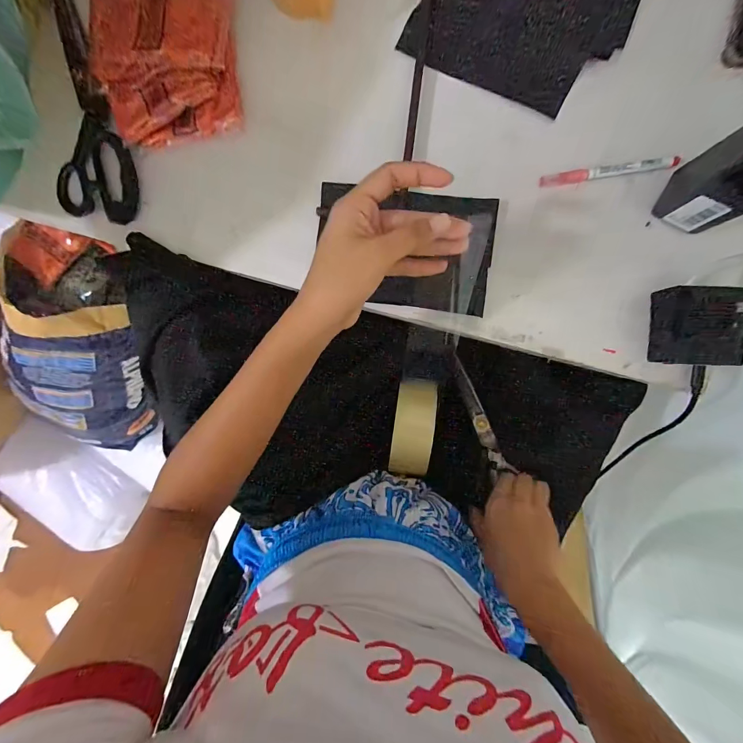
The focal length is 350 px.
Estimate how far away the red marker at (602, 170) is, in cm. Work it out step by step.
Edge pixels: (538, 182), (681, 159)
Actual size parallel to the image plane ≈ 15.4 cm
Size in the image = √((681 − 538)² + (182 − 159)²) = 145 px
Distance from the camera = focal length × actual size ÷ size in the image = 350 × 15.4 ÷ 145 = 37.2 cm
